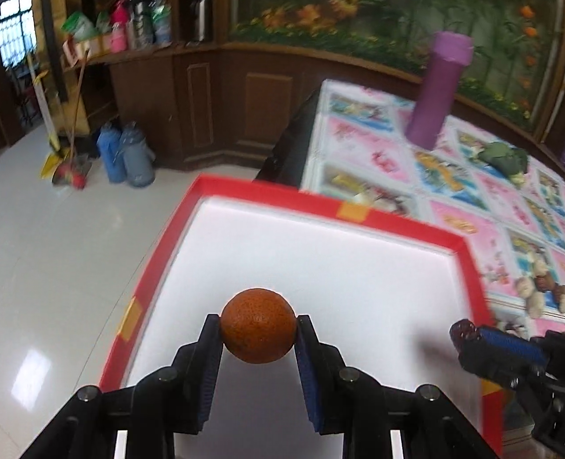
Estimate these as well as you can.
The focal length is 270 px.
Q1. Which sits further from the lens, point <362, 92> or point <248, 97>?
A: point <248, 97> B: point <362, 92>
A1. A

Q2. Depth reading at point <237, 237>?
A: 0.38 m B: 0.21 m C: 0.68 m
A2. B

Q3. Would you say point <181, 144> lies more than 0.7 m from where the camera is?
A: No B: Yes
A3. B

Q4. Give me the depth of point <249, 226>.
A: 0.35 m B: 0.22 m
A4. B

